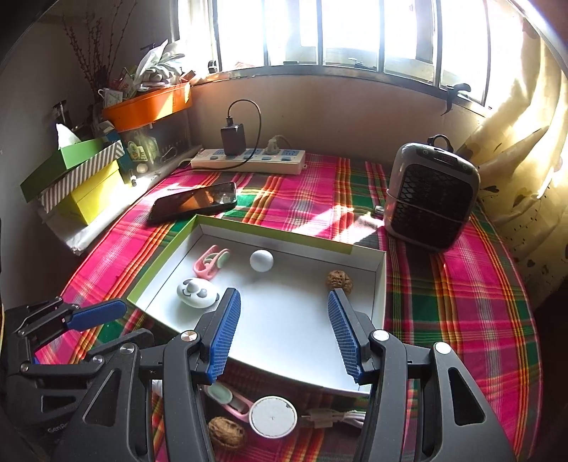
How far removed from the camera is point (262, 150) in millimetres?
456

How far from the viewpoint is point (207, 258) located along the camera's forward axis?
246mm

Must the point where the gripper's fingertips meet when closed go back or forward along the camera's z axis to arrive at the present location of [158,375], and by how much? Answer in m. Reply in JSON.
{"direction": "back", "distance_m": 0.068}

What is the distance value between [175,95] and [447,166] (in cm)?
59.0

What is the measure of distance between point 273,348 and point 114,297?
22.1 cm

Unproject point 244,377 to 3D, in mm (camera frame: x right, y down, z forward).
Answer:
(-34, 122, 163)

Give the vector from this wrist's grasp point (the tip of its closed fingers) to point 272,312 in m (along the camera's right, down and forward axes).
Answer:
(-0.011, 0.037, 0.080)

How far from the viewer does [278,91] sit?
17.80 inches

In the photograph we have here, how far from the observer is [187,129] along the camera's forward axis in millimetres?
557

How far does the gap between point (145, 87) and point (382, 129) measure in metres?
0.567

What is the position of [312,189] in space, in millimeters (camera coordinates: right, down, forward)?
(53, -85, 376)

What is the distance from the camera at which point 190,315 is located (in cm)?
20.7

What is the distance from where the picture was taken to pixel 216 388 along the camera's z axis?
137 mm

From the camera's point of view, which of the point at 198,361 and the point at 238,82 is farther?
the point at 238,82

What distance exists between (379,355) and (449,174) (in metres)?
0.222

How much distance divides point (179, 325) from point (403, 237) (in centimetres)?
29.1

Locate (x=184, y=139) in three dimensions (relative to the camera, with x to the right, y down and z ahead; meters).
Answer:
(-0.295, -0.295, 0.561)

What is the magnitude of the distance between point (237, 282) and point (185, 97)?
52.6cm

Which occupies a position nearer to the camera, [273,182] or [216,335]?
[216,335]

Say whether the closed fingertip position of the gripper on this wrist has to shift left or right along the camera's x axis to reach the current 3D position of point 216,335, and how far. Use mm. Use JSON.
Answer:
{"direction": "left", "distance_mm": 28}

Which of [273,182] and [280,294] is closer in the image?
[280,294]

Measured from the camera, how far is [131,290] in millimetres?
231

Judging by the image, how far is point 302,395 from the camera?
5.89 inches

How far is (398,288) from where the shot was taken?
0.727ft

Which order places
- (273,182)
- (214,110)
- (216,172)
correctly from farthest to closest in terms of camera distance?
1. (214,110)
2. (216,172)
3. (273,182)

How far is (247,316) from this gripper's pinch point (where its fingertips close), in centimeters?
9.5

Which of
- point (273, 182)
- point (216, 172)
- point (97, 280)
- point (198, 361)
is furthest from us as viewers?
point (216, 172)
